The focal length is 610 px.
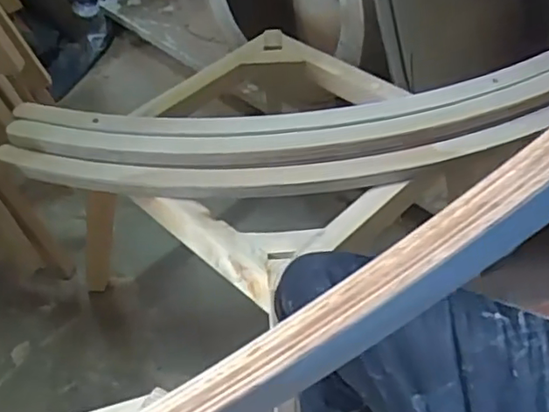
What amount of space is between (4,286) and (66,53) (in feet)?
2.822

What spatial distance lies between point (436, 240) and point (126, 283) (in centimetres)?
98.9

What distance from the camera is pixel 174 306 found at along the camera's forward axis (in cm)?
119.0

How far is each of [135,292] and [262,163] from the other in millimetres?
489

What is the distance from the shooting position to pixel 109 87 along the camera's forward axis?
177.8 centimetres

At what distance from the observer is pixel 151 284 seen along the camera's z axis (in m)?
1.226

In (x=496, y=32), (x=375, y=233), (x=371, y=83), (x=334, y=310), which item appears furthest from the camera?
(x=496, y=32)

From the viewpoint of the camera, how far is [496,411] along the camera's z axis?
536 millimetres

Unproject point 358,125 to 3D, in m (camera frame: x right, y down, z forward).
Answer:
(0.124, -0.119, 0.902)

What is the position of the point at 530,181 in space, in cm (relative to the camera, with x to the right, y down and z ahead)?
(13.0, -1.3, 31.6)

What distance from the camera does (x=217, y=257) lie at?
830 millimetres

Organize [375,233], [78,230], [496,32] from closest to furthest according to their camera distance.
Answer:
[375,233], [78,230], [496,32]

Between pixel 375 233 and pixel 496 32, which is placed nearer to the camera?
pixel 375 233

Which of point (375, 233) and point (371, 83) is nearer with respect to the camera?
point (375, 233)

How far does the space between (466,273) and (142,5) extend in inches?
67.52

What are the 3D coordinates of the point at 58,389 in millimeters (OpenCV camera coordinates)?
(-391, 332, 1090)

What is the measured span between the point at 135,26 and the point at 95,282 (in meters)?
0.853

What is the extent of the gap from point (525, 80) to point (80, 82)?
125.2 centimetres

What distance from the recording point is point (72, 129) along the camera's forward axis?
2.994 feet

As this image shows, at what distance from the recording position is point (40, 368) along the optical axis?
1113 millimetres

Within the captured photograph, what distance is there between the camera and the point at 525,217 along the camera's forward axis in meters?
0.322

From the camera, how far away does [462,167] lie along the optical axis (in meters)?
0.902
